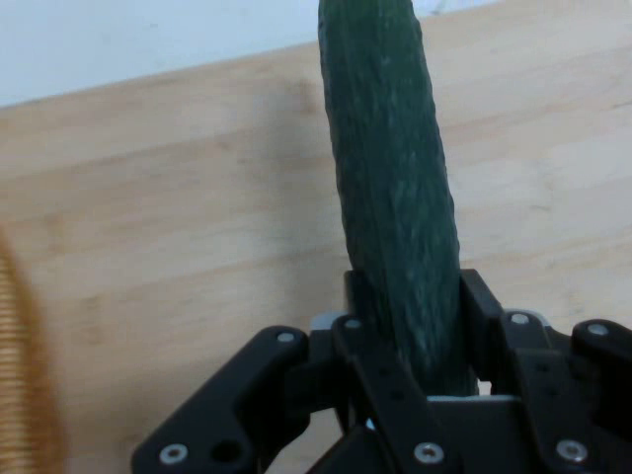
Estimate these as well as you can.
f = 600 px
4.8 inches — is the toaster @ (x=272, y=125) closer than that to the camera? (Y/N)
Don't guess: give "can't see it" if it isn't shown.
can't see it
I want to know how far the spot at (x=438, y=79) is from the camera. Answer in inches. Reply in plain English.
12.7 inches or so.
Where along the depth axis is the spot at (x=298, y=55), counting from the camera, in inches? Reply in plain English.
Roughly 13.1 inches.
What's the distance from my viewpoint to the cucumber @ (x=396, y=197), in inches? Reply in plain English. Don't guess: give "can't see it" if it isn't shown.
Approximately 6.8 inches.
